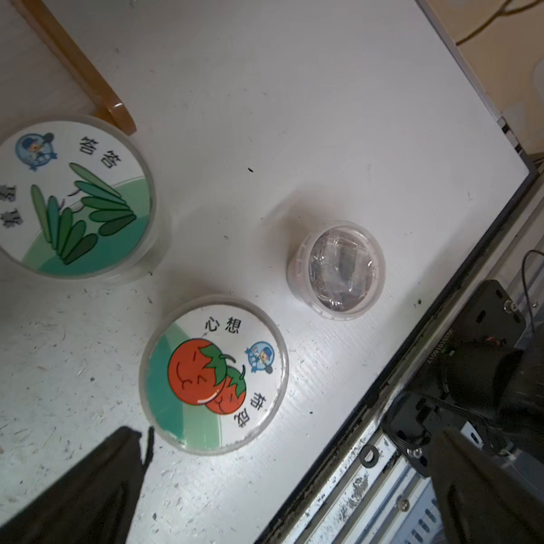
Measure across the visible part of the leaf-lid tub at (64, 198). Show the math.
Physical size: about 7.7 cm
Opposite edges: (56, 118), (74, 279)
Size in the image = sqrt((74 - 56)^2 + (279 - 118)^2) = 162 px
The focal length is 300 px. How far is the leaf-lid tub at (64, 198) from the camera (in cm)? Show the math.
Distance from the camera = focal length * physical size / size in the image = 300 * 7.7 / 162 = 14.3 cm
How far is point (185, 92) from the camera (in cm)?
25.6
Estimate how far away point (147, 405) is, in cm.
15.8
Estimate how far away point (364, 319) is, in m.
0.294
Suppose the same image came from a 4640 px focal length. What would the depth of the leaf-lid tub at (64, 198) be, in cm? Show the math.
Distance from the camera = focal length * physical size / size in the image = 4640 * 7.7 / 162 = 220.5 cm
